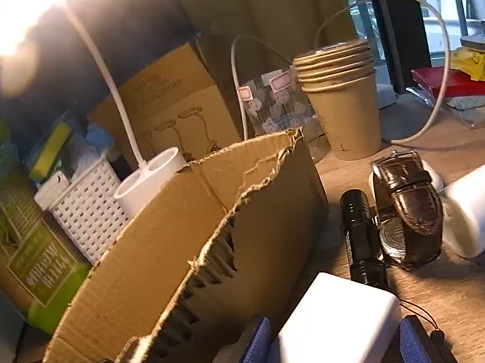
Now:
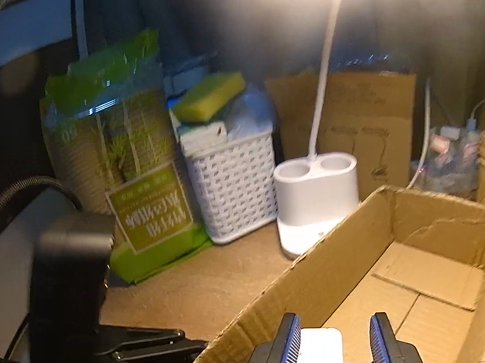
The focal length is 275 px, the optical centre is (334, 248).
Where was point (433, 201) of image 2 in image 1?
[229, 156]
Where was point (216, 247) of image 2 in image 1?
hidden
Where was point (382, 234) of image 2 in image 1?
[203, 210]
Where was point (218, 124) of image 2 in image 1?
[57, 174]
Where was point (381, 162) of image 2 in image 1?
[209, 137]
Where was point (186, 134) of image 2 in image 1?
[37, 193]
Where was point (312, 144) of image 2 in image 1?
[136, 153]
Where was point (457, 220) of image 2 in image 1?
[263, 164]
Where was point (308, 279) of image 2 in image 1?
[110, 285]
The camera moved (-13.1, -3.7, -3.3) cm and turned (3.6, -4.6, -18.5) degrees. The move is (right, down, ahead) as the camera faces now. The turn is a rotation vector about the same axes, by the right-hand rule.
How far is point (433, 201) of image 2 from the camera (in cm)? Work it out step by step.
Match in image 1: (229, 156)
Lens distortion: too large to triangulate
Depth by eye ≈ 24.0 cm
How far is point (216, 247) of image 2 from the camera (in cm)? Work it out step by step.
Match in image 1: hidden, so can't triangulate
Depth by eye ≈ 30.9 cm
